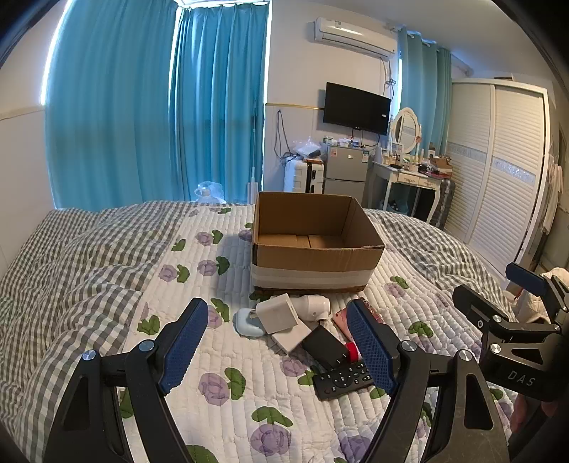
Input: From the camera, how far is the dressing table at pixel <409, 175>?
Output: About 67.9 inches.
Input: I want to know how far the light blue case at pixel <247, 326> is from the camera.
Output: About 12.4 inches.
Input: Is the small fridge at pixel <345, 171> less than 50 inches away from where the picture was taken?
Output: No.
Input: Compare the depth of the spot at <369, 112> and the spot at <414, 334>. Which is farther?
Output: The spot at <369, 112>.
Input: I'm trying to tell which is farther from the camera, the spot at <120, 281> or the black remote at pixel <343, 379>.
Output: The spot at <120, 281>.
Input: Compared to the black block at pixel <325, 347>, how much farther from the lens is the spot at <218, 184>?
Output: About 68.8 inches.
